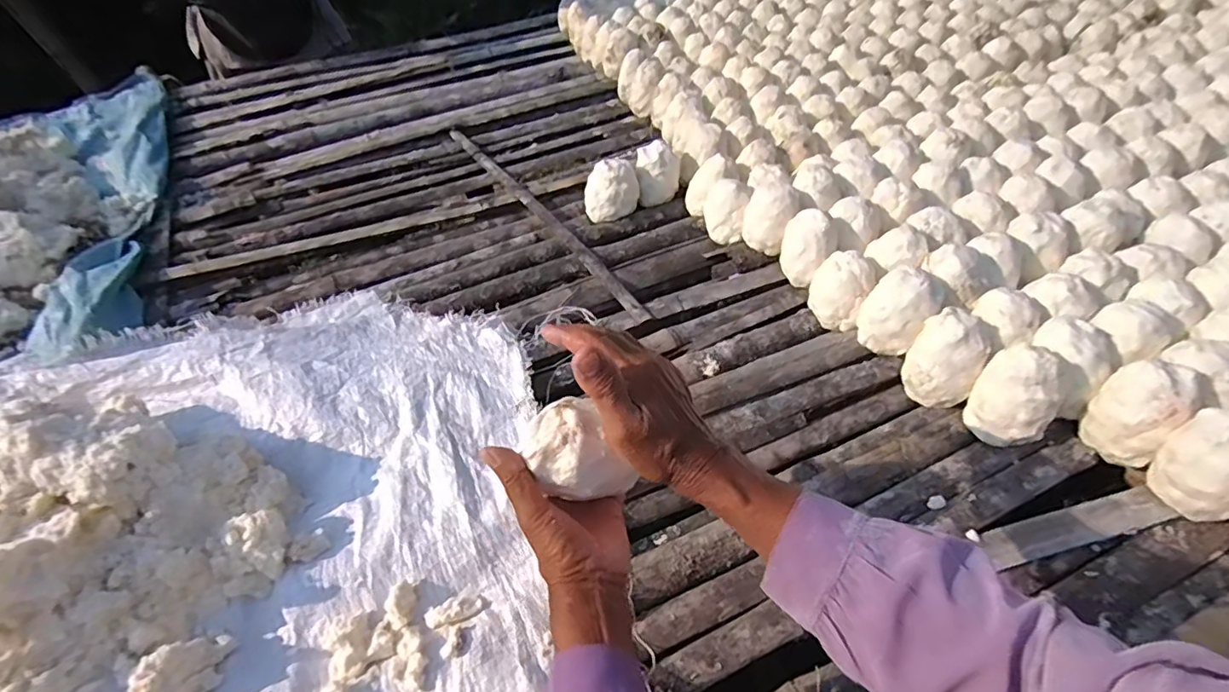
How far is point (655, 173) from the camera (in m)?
0.95
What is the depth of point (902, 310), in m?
0.67
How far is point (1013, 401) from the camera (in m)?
0.59
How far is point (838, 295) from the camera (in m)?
0.73
